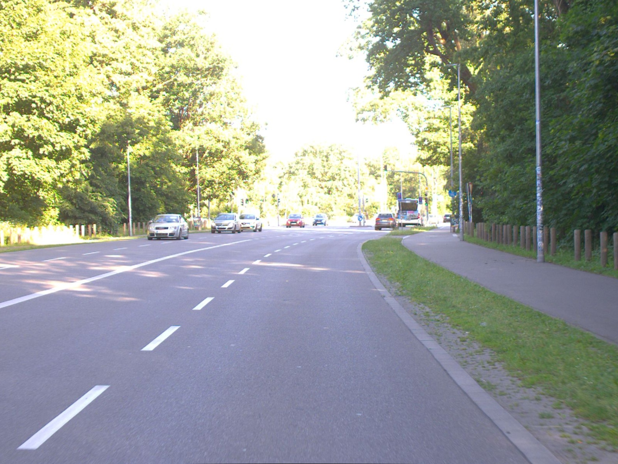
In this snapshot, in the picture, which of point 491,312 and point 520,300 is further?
point 520,300

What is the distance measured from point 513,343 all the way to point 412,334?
2.44m

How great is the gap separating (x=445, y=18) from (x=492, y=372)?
55705 mm

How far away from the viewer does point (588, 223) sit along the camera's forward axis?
38686 mm

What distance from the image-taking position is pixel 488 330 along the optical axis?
55.8 ft

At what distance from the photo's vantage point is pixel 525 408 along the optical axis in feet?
35.3

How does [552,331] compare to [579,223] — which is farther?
[579,223]

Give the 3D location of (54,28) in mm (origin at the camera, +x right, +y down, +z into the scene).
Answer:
(-11926, -9455, 61759)

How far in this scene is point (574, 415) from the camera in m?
10.2

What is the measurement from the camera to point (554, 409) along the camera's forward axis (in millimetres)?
10503

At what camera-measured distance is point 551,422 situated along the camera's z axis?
32.2 ft

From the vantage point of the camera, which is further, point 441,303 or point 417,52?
point 417,52

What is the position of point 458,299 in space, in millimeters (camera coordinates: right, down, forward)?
(2651, 1178, 23495)

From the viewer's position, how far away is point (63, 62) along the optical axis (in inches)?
2414

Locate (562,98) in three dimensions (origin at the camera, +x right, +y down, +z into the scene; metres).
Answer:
(8.13, -4.25, 42.58)

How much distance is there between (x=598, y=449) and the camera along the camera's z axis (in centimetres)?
876

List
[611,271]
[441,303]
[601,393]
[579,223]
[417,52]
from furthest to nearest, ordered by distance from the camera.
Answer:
[417,52], [579,223], [611,271], [441,303], [601,393]

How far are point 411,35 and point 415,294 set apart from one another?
4357cm

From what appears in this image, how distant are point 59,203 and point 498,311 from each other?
195 ft

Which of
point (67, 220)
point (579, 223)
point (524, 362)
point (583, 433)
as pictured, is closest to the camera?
point (583, 433)

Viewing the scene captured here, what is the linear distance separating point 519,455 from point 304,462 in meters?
1.42

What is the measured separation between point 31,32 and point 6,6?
65.1 inches

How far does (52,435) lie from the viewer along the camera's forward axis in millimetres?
9131
